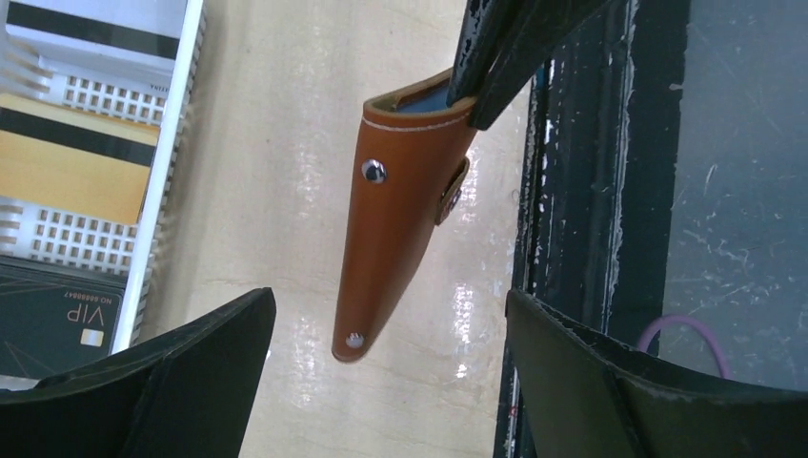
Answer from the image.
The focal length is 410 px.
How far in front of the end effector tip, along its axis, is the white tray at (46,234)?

0.088 m ahead.

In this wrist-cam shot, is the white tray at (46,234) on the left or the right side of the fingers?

It's left for the white tray at (46,234).

